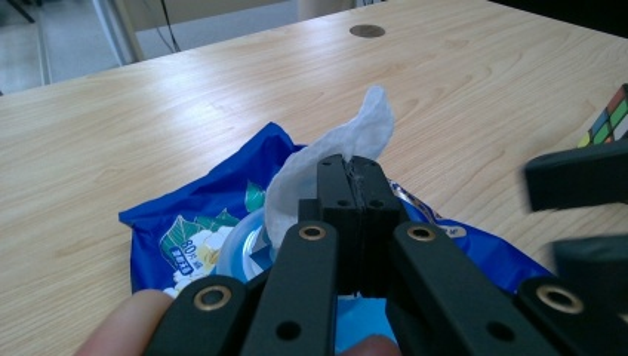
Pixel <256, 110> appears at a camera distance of 0.299 meters.
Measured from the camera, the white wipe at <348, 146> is 0.127 meters away.
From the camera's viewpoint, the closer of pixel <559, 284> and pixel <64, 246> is pixel <559, 284>.
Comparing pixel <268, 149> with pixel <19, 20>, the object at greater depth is pixel <19, 20>.
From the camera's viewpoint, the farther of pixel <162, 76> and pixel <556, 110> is pixel <162, 76>.
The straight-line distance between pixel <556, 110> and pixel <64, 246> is 0.403 meters.
